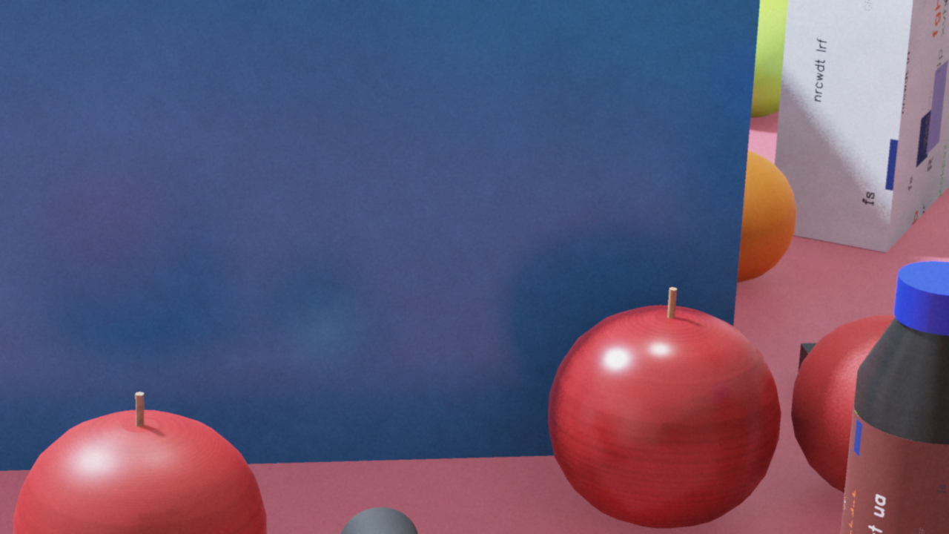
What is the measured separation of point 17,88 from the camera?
32.30 inches

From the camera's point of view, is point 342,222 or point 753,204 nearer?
point 342,222

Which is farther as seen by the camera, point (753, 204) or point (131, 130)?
point (753, 204)

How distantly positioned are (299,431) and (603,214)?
0.432 feet

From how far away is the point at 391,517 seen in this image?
0.788 metres

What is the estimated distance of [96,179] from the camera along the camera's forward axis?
0.835 metres

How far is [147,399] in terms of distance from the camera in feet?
2.843

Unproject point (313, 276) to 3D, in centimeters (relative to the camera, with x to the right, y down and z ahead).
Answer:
(-5.6, 0.3, 85.9)

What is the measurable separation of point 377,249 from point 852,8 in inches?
12.52

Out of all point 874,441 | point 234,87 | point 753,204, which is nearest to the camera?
point 874,441

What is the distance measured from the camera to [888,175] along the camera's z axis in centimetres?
110.0

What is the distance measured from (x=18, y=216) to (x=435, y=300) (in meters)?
0.147

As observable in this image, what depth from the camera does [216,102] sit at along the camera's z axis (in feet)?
2.731

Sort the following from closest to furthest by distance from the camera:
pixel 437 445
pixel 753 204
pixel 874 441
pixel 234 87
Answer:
pixel 874 441
pixel 234 87
pixel 437 445
pixel 753 204

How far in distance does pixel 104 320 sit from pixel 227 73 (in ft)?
0.319

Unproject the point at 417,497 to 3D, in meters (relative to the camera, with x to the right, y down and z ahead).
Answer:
(-0.020, 0.080, 0.861)

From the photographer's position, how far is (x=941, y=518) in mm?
768

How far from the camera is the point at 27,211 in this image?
836 millimetres

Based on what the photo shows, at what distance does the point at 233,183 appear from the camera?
843 millimetres

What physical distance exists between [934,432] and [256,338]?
0.242 meters

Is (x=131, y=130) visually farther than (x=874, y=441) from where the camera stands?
Yes

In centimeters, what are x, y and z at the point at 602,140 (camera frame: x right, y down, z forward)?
(4.4, -4.4, 85.8)

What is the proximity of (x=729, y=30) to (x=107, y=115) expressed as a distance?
0.213m
